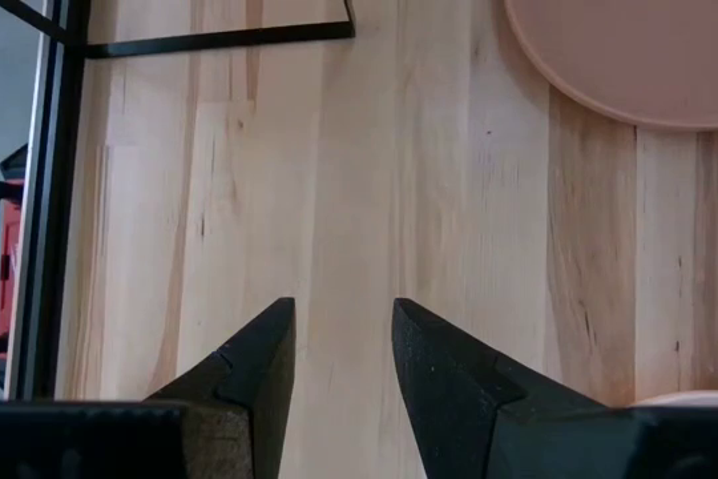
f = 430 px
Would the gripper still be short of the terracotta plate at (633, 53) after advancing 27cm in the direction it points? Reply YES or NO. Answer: NO
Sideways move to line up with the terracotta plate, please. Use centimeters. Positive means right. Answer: +16.9
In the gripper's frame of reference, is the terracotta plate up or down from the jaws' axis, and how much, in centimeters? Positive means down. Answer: -7.3
